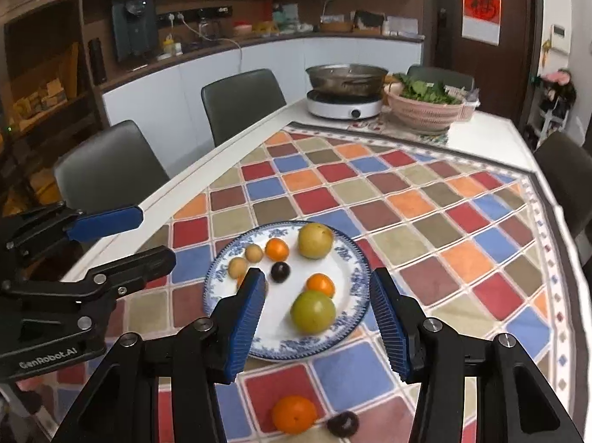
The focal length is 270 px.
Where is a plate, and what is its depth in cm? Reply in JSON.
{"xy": [278, 340], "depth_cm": 26.3}
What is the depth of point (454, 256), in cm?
35.3
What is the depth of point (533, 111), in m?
1.492
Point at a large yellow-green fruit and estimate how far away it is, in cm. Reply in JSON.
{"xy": [314, 235], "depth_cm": 34.3}
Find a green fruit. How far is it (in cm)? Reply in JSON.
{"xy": [314, 311], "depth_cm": 25.4}
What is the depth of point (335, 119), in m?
0.802
